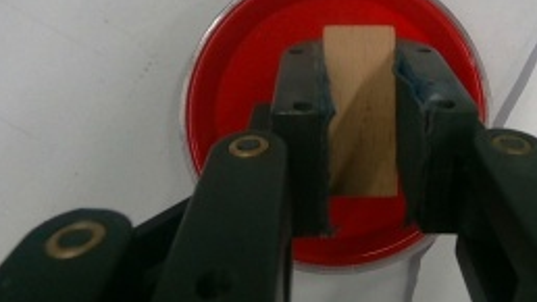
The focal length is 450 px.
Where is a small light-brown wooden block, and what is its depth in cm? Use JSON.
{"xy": [359, 44], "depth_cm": 8.7}
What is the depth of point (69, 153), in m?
0.128
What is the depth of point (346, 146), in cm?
9.1
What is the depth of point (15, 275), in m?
0.052
